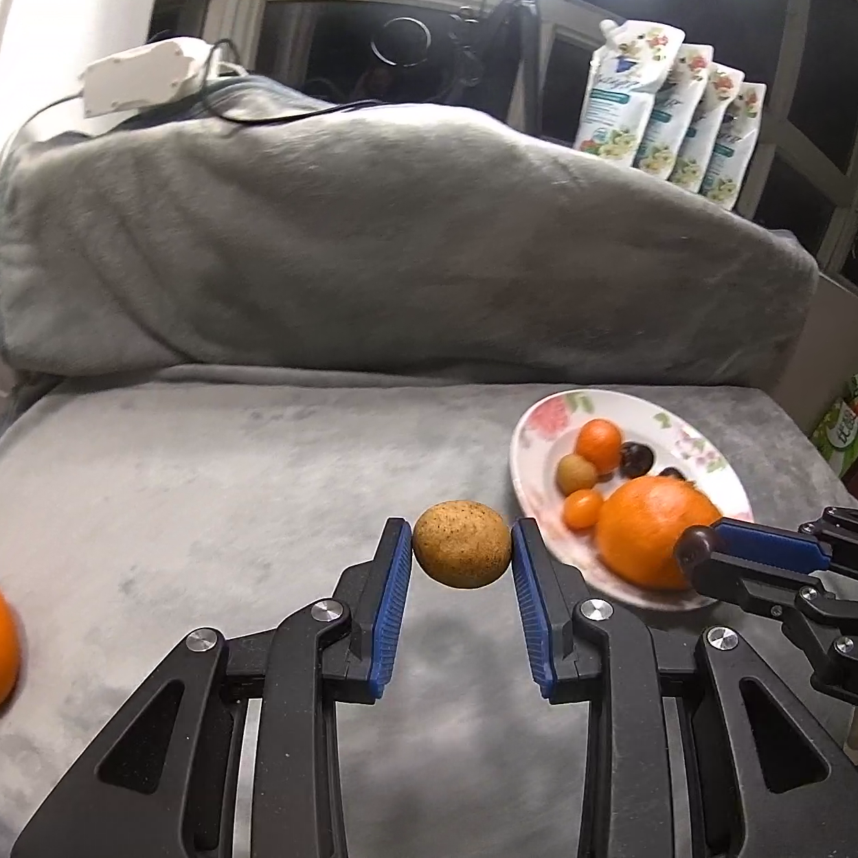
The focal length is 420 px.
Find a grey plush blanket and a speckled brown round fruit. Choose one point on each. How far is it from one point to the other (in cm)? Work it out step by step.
Grey plush blanket: pixel (209, 514), depth ≈ 20.3 cm
Speckled brown round fruit: pixel (463, 545), depth ≈ 11.0 cm
Offset across the image ≈ 14.3 cm
Depth offset = 20.3 - 11.0 = 9.3 cm
Distance = √(offset across the image² + depth offset²) = √(14.3² + 9.3²) = 17.1 cm
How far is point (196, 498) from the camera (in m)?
0.21
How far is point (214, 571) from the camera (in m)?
0.18
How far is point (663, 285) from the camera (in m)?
0.33
